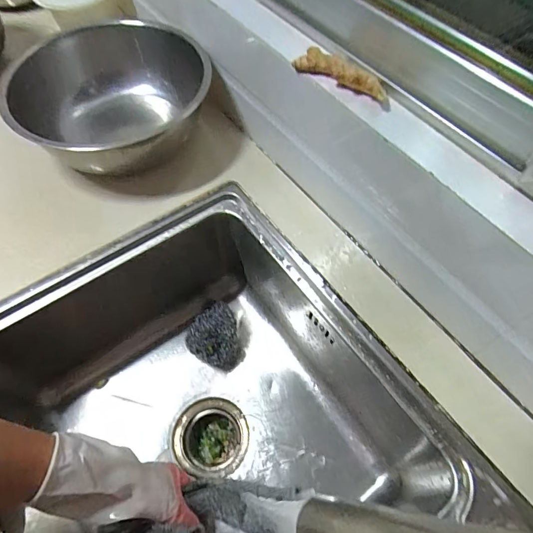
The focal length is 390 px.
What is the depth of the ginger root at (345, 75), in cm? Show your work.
Opposite edges: (291, 62), (387, 99)
Physical size ≈ 10.6 cm
Apparent size = √((387 - 291)² + (99 - 62)²) = 103 px
Depth = focal length × physical size / apparent size = 390 × 10.6 / 103 = 40.1 cm
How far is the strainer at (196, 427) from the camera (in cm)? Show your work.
Opposite edges: (209, 397), (209, 479)
Physical size ≈ 12.5 cm
Apparent size = 479 - 397 = 82 px
Depth = focal length × physical size / apparent size = 390 × 12.5 / 82 = 59.5 cm
